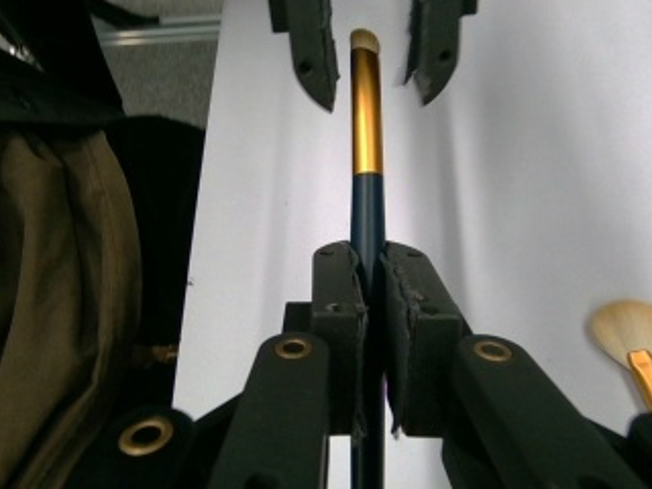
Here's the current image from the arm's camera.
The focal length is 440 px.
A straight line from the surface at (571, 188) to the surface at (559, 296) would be 0.054 metres long.
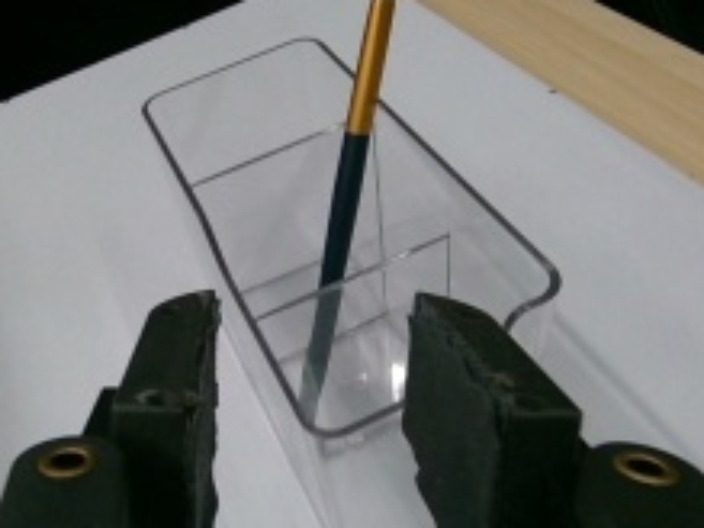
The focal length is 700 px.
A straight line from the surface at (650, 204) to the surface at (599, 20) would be 0.187 metres long.
